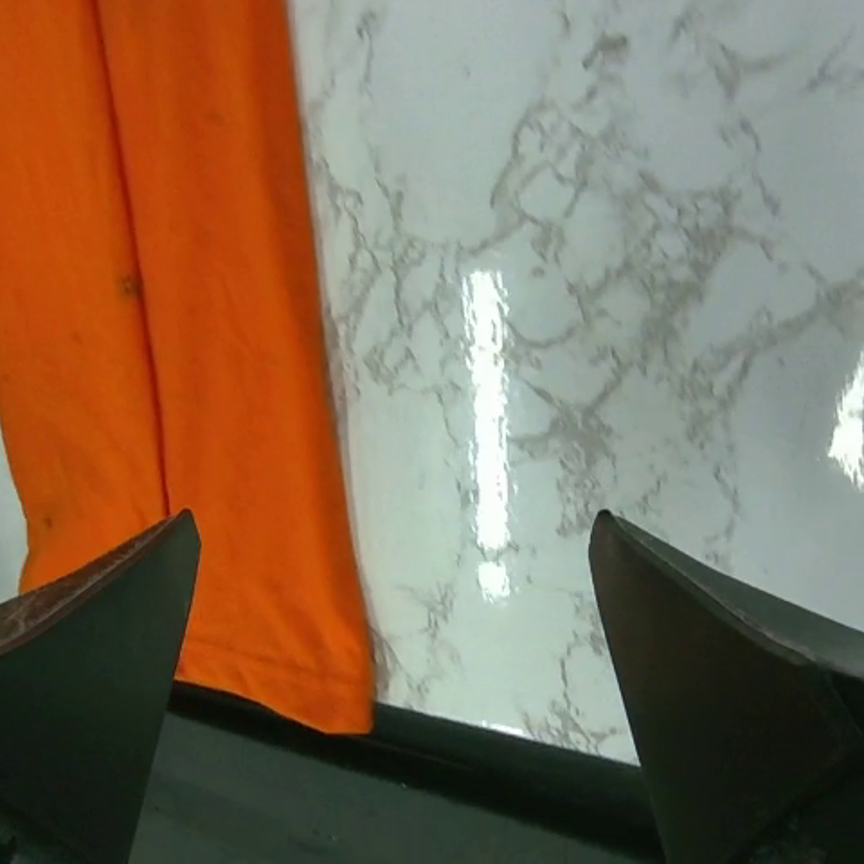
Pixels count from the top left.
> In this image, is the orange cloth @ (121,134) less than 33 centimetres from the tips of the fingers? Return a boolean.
true
